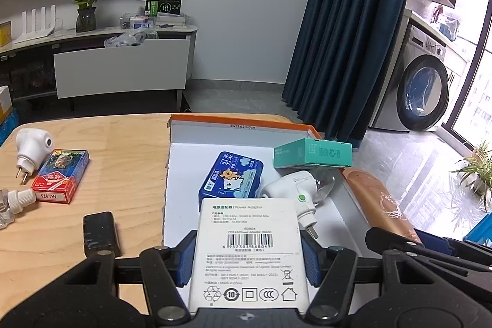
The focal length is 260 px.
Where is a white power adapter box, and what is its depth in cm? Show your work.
Location: (250, 248)
Endpoints: (194, 255), (302, 254)
Span in pixels = sqrt((302 - 194)**2 + (255 - 254)**2) = 108 px
Real span ~ 5.5 cm
Depth = focal length * real span / span in pixels = 260 * 5.5 / 108 = 13.2 cm
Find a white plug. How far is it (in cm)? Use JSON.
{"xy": [30, 148], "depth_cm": 25.7}
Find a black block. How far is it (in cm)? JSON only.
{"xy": [100, 233], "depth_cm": 21.4}
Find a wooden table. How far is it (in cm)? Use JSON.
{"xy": [48, 252], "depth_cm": 20.1}
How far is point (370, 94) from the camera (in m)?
1.117
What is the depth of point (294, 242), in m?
0.133
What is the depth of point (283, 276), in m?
0.117
